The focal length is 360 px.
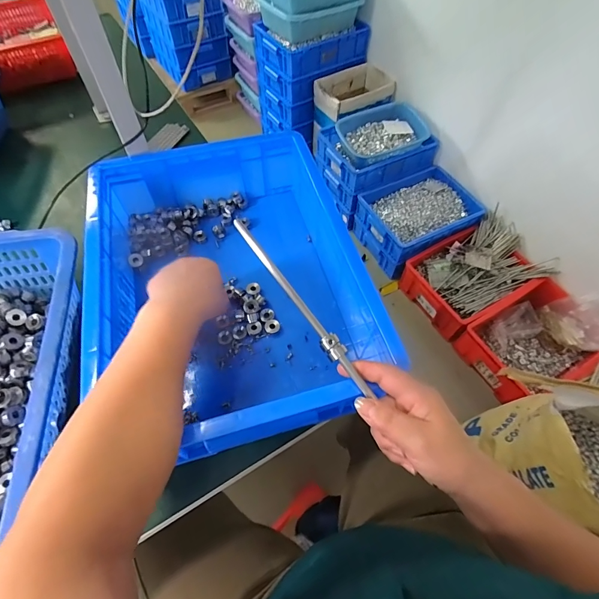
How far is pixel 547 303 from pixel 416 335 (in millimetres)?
490

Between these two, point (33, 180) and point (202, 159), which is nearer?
point (202, 159)

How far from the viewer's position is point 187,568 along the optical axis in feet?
1.66

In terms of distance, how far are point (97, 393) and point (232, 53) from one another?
2.22 meters

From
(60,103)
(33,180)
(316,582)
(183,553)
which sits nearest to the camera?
(316,582)

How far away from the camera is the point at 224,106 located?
2193 millimetres

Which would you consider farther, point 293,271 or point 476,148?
point 476,148

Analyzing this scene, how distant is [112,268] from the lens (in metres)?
0.44

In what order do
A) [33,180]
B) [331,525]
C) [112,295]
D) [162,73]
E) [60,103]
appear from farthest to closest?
[162,73] > [60,103] > [33,180] > [331,525] > [112,295]

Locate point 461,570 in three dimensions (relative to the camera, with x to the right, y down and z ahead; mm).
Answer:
(122, 205, 270)

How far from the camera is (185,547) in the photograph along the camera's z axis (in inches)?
21.39

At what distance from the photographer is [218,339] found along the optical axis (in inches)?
18.13

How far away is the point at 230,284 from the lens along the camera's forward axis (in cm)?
50.7

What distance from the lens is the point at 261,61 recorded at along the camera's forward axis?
5.477ft

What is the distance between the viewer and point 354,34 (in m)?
1.60

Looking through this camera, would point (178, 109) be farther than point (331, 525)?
Yes

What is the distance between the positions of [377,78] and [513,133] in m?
0.68

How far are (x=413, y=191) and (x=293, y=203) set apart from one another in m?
1.11

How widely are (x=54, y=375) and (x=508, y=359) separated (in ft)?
4.49

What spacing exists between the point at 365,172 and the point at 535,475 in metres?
1.15

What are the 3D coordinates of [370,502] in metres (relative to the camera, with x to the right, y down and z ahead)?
(0.116, 0.332, 0.584)

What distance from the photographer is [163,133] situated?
70.2 centimetres

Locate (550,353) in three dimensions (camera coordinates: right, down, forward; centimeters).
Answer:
(89.7, 19.1, 127.8)
